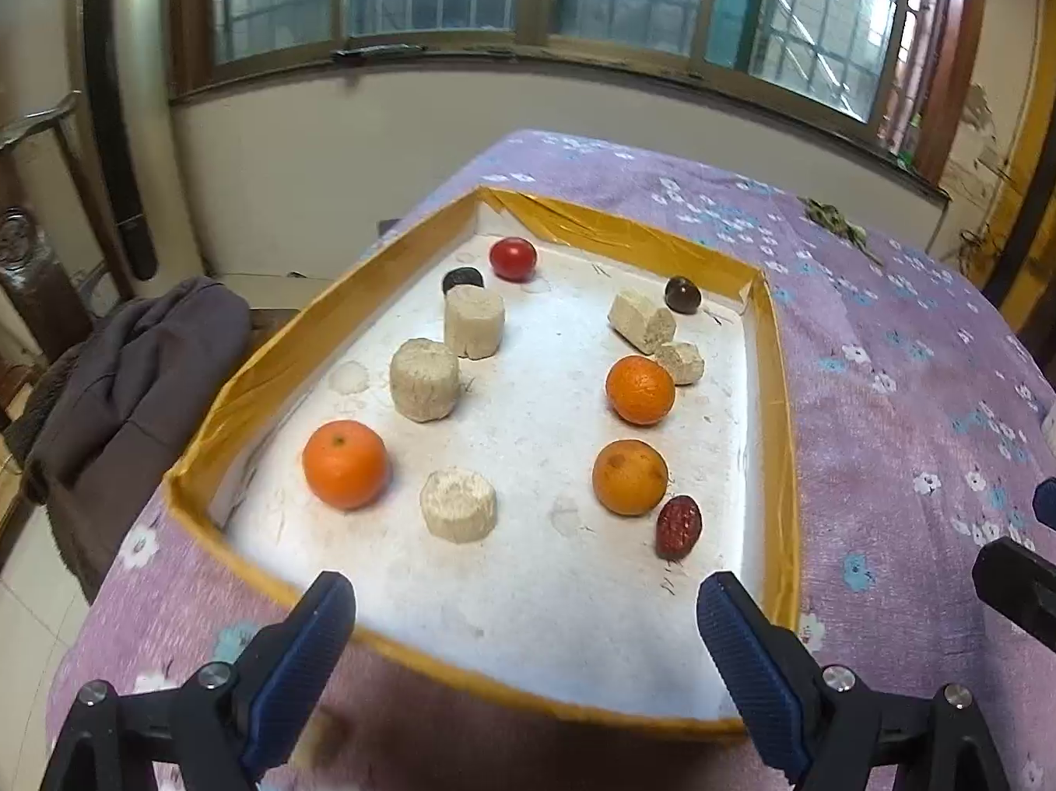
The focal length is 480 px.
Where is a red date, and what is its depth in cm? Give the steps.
Location: (678, 525)
Edges: (678, 495), (678, 561)
Span in the image = 561 - 495 = 66 px
Physical span ≈ 2.7 cm
Distance = focal length * physical span / span in the image = 480 * 2.7 / 66 = 19.6 cm
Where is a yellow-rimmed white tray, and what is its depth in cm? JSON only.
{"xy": [781, 407], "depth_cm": 21.0}
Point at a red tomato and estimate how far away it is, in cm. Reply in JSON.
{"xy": [513, 259], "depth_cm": 29.7}
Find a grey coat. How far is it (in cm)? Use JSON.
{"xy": [135, 383], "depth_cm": 48.5}
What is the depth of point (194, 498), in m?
0.144
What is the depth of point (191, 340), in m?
0.557
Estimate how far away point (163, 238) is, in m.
1.238
